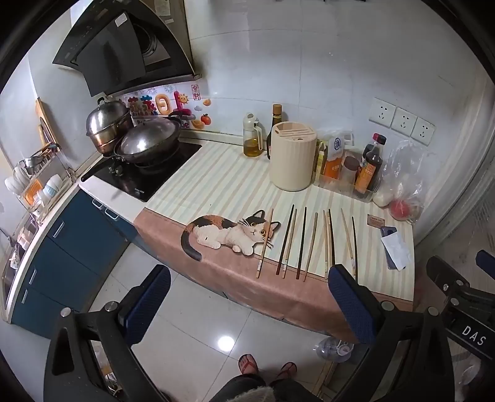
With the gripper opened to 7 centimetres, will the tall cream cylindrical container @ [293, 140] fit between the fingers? No.
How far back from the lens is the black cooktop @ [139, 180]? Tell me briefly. It's about 75.1 centimetres away.
